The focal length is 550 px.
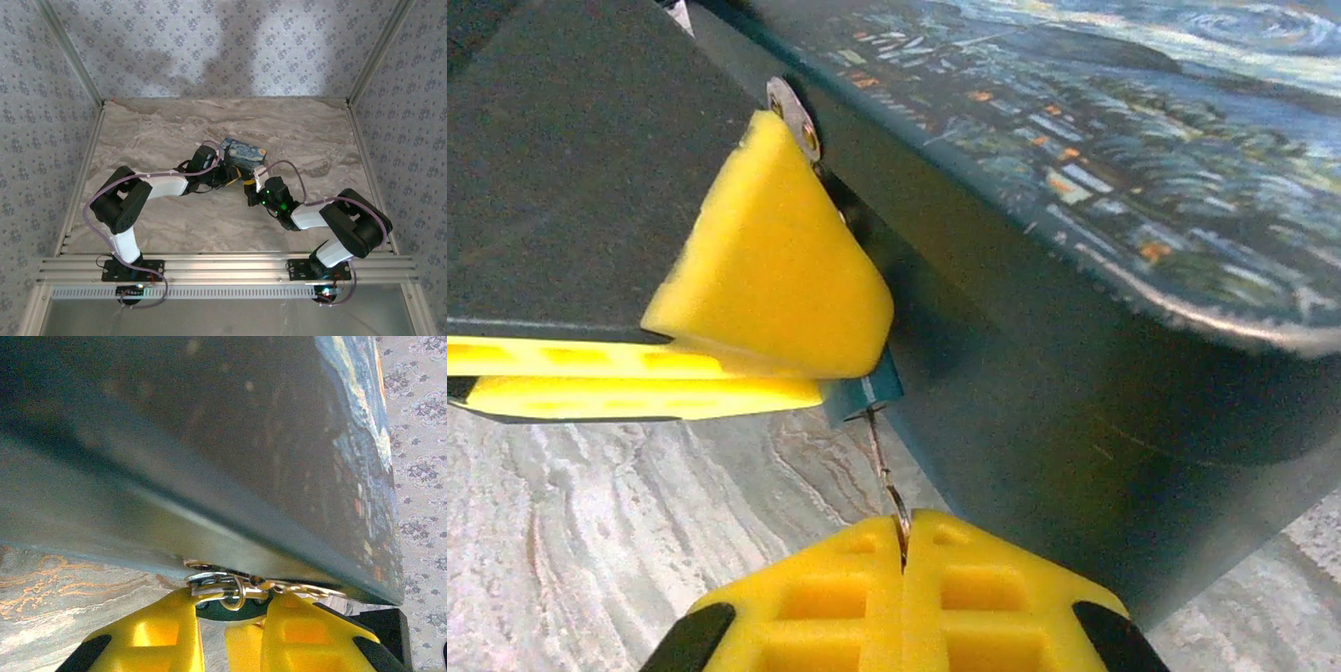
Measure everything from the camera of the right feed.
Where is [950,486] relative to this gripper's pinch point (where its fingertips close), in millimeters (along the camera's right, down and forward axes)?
(12, 1, 41)

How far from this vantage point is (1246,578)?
0.401 ft

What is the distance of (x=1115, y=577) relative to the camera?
0.270ft

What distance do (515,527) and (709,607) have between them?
0.148 meters

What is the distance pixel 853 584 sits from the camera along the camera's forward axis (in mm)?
72

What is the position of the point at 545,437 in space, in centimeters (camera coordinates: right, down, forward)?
(-12.3, 3.6, 18.9)

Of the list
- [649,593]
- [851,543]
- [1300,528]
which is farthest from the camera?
[649,593]

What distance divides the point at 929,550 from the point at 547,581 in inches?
5.51

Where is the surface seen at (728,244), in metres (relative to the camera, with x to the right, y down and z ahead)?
(-0.020, -0.011, 0.063)

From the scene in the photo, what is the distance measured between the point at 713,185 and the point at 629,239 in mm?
12

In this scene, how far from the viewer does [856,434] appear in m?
0.164

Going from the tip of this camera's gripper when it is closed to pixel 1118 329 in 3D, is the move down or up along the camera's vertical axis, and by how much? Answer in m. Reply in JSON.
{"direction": "up", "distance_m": 0.036}

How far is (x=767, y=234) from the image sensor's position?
6.9cm

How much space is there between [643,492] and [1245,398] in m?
0.169

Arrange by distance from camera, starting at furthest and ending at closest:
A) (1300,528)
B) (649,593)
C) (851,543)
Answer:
(649,593) → (1300,528) → (851,543)

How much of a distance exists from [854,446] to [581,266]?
117 millimetres

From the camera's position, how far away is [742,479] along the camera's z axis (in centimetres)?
16.4

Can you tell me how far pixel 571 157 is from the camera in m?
0.055

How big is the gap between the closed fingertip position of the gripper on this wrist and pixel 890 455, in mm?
65

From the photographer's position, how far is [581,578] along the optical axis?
156mm

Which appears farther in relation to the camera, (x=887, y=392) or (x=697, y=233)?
(x=887, y=392)

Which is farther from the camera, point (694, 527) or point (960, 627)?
point (694, 527)

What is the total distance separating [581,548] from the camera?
6.35 inches

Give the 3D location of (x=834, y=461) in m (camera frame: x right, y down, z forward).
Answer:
(-0.018, 0.037, 0.161)

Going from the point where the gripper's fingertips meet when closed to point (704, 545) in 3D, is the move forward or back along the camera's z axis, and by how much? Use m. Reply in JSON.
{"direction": "forward", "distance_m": 0.060}

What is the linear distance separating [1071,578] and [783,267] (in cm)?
5.4
